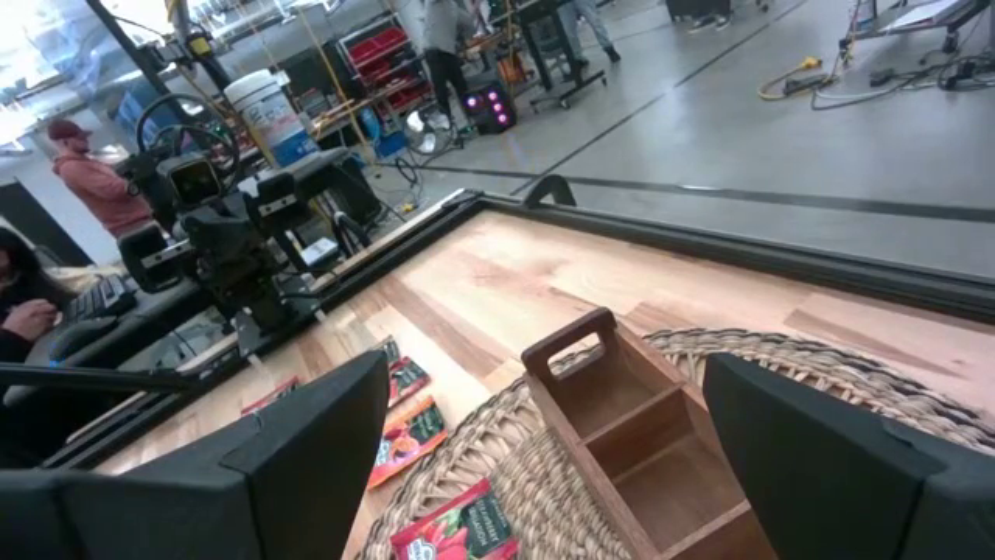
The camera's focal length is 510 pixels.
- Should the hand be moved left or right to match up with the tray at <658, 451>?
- Right
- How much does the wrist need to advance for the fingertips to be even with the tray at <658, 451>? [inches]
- 5.7 in
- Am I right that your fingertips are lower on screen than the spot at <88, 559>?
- No
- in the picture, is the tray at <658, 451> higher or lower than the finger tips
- Lower
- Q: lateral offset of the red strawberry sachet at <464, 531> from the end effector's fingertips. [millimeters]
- Left by 34 mm
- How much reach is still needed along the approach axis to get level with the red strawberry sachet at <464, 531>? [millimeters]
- 152 mm
